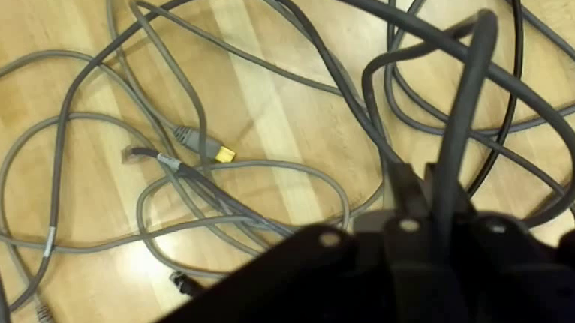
Give the depth of the point at <354, 121> relative to the camera. Answer in cm. Digits only. 42.9
What depth does the camera see the point at <424, 184> at (cm)? Digits only. 15.7
What's the depth to the point at <259, 75> (cm)? Digits only. 44.2
